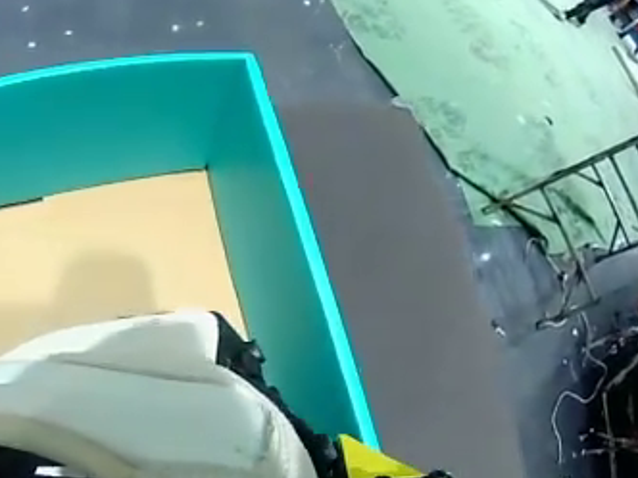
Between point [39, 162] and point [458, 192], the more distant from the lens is point [458, 192].
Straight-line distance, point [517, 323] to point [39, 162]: one hundred seventy-three centimetres.
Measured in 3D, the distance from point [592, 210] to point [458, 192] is one hundred thirty-one centimetres.
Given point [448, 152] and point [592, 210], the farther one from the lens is point [592, 210].
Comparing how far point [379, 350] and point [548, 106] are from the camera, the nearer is point [379, 350].
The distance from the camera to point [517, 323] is one hundred fifty-six centimetres.
